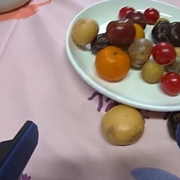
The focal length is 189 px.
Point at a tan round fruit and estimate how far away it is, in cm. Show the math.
Position in the image: (122, 126)
Edge pixels: (101, 122), (144, 129)
Size in pixels = √((144 − 101)² + (129 − 122)²) = 44 px
Actual size ≈ 4.6 cm
Distance from the camera = focal length × actual size ÷ size in pixels = 189 × 4.6 ÷ 44 = 19.8 cm
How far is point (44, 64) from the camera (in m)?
0.27
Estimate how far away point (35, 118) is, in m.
0.21
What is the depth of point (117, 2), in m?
0.35
